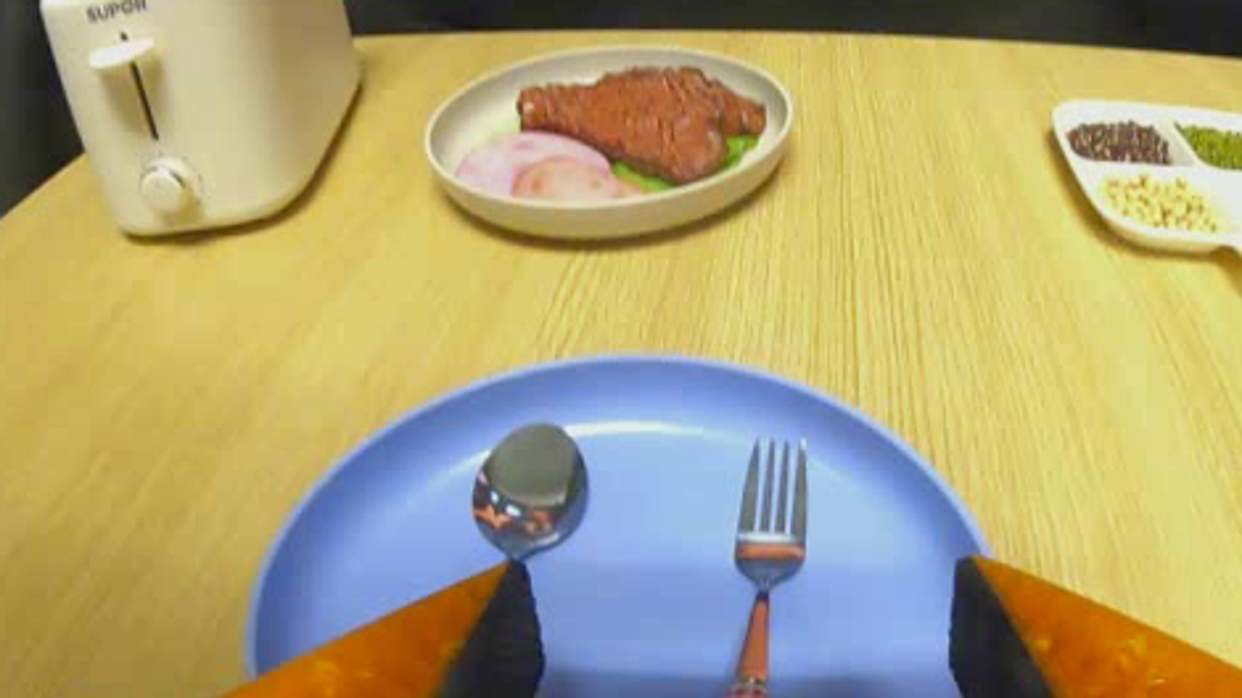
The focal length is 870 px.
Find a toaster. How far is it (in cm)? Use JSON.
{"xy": [202, 33], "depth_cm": 35.0}
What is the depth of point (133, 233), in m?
0.42
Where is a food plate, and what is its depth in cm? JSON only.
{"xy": [471, 120], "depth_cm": 50.1}
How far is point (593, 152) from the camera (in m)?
0.46
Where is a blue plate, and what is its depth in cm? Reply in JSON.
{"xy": [376, 543], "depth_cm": 23.6}
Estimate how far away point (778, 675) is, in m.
0.20
